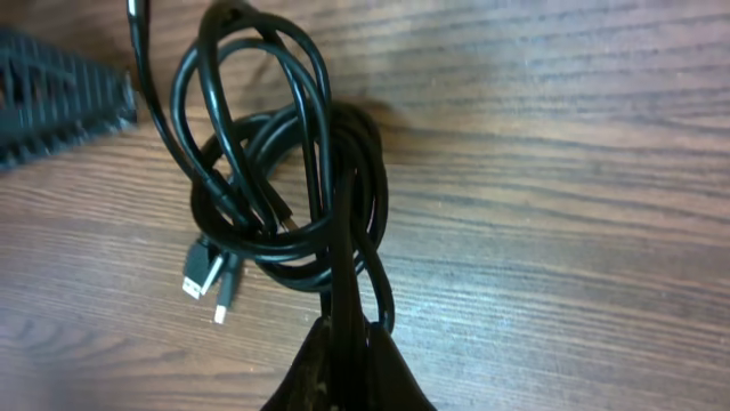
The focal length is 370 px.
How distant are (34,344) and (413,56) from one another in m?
0.367

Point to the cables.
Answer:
[349,183]

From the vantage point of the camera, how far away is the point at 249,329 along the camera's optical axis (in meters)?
0.235

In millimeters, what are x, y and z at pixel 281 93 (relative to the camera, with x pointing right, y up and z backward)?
(-40, 55, -182)

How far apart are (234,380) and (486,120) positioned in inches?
9.09

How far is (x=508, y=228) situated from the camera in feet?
0.575

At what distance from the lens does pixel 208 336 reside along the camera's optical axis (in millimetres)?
246

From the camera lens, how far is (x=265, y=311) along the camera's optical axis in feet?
0.746

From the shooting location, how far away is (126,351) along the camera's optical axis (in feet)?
0.893

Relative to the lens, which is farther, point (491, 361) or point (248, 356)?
point (248, 356)

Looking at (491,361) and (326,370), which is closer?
(326,370)

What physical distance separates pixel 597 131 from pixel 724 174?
2.00 inches

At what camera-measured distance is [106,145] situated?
21.9 cm

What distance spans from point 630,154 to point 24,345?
1.442 feet

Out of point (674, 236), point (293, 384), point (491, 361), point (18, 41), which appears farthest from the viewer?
point (491, 361)

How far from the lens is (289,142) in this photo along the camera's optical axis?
16.9 cm

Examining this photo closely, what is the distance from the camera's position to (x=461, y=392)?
0.210m

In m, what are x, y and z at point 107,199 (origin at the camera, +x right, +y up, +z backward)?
(-0.160, 0.003, -0.231)
